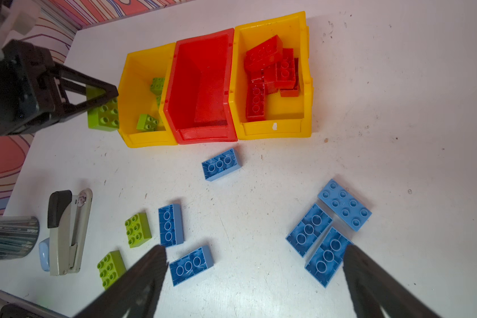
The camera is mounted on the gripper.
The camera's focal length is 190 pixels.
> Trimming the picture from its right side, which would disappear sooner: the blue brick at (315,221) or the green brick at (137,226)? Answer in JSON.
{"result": "the blue brick"}
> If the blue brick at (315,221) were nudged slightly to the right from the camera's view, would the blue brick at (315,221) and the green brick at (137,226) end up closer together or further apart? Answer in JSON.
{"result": "further apart"}
